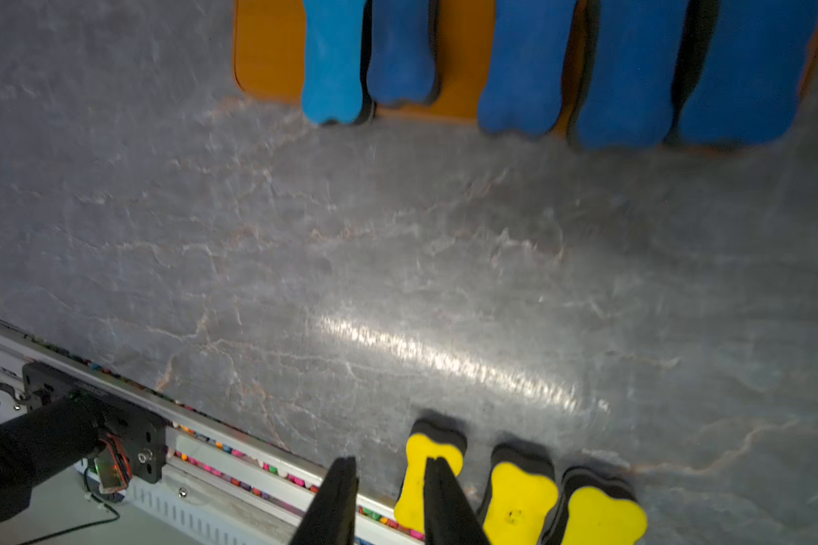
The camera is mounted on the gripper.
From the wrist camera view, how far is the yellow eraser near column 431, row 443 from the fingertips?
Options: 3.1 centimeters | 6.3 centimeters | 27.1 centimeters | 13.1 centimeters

13.1 centimeters

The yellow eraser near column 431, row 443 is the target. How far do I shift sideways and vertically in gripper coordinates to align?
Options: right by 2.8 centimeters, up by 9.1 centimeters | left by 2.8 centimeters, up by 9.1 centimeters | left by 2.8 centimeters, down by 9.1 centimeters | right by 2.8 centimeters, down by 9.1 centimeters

right by 2.8 centimeters, down by 9.1 centimeters

